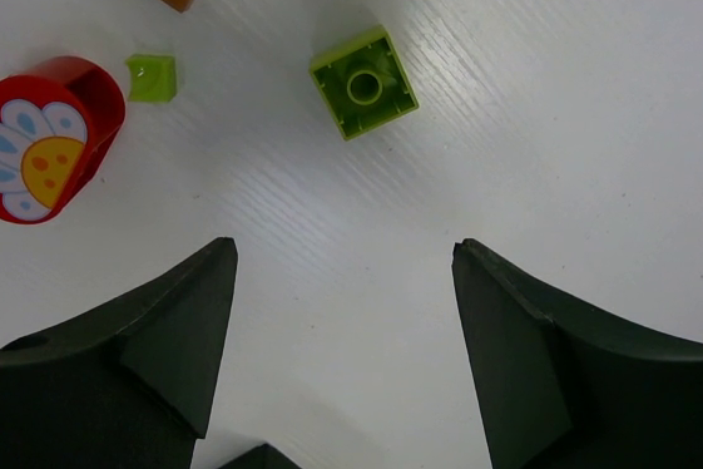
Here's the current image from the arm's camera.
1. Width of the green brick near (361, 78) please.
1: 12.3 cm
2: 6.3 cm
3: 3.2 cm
3
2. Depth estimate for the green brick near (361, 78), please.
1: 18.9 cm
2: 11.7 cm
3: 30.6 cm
1
